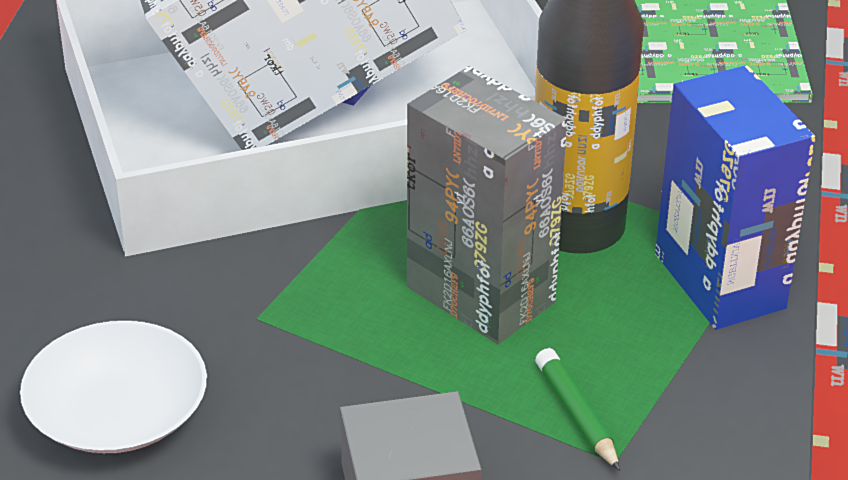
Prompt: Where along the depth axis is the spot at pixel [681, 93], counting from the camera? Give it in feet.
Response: 5 feet

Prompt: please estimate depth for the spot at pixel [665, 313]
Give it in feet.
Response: 5 feet

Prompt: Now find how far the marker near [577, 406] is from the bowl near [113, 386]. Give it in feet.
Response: 1 foot

